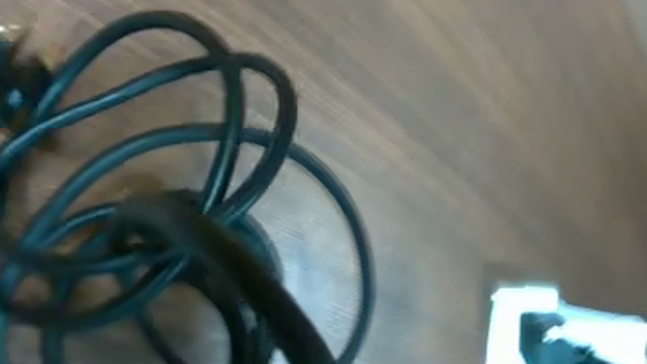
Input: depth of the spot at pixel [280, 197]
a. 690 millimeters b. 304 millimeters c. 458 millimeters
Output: b
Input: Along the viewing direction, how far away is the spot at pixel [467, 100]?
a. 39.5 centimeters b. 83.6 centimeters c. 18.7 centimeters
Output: a
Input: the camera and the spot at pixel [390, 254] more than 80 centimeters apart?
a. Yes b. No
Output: b
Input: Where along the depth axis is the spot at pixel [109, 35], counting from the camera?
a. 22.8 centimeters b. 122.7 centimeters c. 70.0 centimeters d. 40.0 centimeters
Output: a
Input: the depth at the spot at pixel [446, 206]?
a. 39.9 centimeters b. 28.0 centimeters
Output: a
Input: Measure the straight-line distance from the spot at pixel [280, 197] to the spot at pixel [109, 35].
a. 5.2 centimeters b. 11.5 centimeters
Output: b
